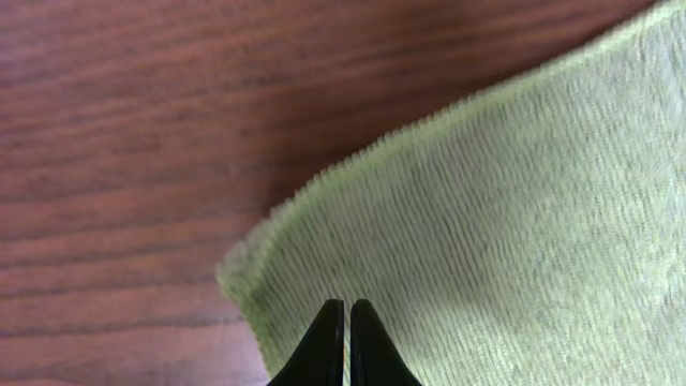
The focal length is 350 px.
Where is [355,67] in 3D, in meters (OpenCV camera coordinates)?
(0.003, -0.039, 0.108)

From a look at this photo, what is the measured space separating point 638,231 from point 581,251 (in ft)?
0.06

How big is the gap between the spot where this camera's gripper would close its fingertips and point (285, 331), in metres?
0.03

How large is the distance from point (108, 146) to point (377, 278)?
98mm

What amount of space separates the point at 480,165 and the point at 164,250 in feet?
0.34

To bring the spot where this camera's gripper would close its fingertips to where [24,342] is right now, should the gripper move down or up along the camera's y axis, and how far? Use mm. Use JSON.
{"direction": "down", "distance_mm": 18}

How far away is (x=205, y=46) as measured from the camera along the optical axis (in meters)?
0.11

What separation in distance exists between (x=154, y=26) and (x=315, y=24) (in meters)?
0.05

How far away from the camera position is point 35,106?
0.12 metres

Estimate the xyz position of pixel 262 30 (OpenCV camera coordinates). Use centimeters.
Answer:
(-2.7, -5.2, 11.0)

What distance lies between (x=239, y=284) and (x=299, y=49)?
0.08 meters

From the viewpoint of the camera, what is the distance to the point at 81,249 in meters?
0.12

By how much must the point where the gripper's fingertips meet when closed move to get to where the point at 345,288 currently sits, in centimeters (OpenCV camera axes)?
(0.1, -0.4, 1.4)

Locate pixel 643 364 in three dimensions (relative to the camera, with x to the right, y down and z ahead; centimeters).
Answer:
(8.9, 5.1, 10.3)

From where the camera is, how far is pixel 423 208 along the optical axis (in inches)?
4.22

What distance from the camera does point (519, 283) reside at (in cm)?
10.6

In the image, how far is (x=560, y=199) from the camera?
105 mm

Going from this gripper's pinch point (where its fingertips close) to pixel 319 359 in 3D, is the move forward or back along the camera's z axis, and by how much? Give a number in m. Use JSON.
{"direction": "back", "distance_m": 0.033}

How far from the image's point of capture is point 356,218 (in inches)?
4.26

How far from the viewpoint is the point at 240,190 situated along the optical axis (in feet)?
0.37

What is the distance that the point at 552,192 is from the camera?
105 mm

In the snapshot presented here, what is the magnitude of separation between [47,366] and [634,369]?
19.0 centimetres
